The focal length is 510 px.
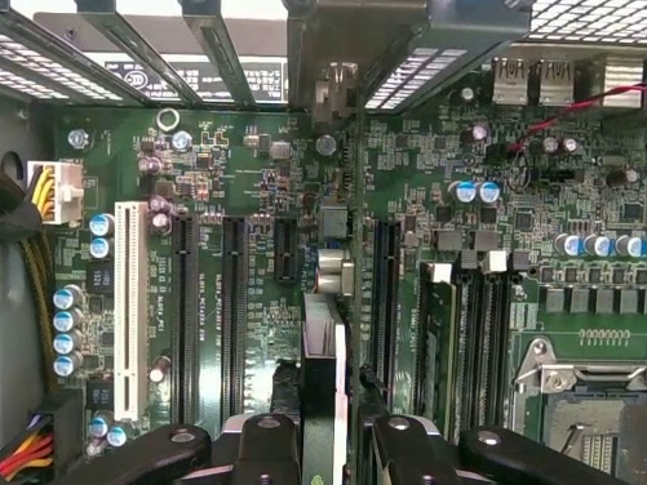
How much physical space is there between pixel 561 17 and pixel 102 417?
21.7cm

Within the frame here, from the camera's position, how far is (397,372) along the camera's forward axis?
0.215 m

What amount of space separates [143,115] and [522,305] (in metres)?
0.174

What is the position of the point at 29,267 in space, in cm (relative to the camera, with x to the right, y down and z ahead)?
(-11.5, 1.0, 19.2)

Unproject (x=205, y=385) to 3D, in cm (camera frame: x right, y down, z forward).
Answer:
(-4.9, 5.9, 21.0)

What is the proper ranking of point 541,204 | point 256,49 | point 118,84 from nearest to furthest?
point 256,49, point 118,84, point 541,204

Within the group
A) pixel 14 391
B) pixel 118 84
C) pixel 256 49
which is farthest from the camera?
pixel 14 391

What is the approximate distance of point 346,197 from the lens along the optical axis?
0.679 ft

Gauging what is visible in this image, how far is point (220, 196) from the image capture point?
20.4 centimetres

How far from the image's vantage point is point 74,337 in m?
0.199

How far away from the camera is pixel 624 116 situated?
0.633 ft

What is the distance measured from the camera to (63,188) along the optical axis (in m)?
0.181

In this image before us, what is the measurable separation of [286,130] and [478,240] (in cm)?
9.0

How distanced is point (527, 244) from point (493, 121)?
53 mm

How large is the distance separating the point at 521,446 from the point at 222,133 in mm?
154

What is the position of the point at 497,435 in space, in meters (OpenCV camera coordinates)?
(0.034, 0.037, 0.100)

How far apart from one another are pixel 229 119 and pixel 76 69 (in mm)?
70

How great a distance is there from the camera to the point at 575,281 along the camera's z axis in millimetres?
217

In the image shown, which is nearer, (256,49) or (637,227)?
(256,49)

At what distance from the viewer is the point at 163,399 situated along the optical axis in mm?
208

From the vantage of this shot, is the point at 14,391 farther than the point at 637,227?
No

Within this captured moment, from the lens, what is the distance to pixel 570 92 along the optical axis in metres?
0.195

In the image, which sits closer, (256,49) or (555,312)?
(256,49)
